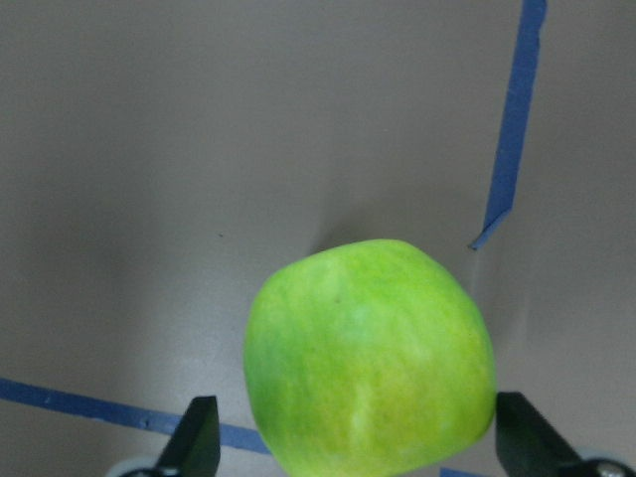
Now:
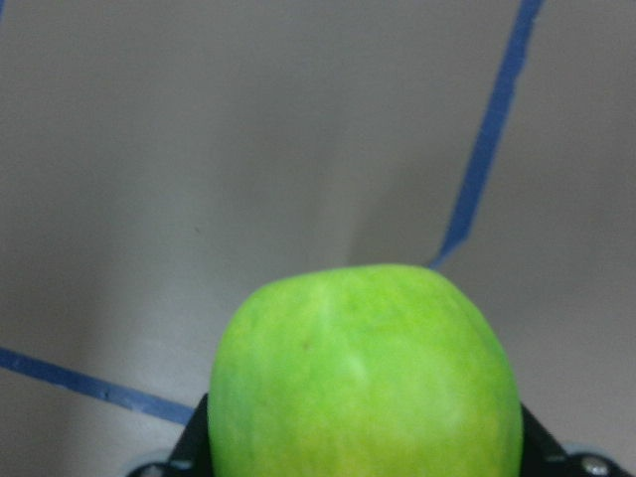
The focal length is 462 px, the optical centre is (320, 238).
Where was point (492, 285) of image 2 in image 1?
[545, 255]
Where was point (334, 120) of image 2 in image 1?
[352, 101]
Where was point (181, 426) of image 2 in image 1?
[230, 447]
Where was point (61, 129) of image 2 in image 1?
[65, 149]
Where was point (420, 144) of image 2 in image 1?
[448, 114]
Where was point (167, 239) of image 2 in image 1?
[191, 251]
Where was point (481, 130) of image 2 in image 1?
[512, 90]
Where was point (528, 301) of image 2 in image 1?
[586, 267]
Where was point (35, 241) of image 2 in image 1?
[52, 271]
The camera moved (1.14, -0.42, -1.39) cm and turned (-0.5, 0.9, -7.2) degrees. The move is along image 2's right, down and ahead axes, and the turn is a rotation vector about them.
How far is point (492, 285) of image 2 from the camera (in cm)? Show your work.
Match in image 1: (545, 255)
Lens distortion: small
Corrected for the turn = (545, 255) rotated by (0.5, -0.9, 7.2) degrees = (532, 278)
Parallax in x = 532 − 492 = 40 px
Pixels from centre = 532 − 320 = 212 px
Depth = (focal length × move right − pixels from centre × move ahead) ÷ parallax = (462 × 1.14 − 212 × (-1.39)) ÷ 40 = (526.68 − (-294.68)) ÷ 40 = 821.36 ÷ 40 = 20.5 cm
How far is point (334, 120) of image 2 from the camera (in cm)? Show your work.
Match in image 1: (352, 101)
Lens distortion: small
Corrected for the turn = (352, 101) rotated by (0.5, -0.9, 7.2) degrees = (362, 101)
Parallax in x = 362 − 334 = 28 px
Pixels from centre = 362 − 320 = 42 px
Depth = (focal length × move right − pixels from centre × move ahead) ÷ parallax = (462 × 1.14 − 42 × (-1.39)) ÷ 28 = (526.68 − (-58.38)) ÷ 28 = 585.06 ÷ 28 = 20.9 cm
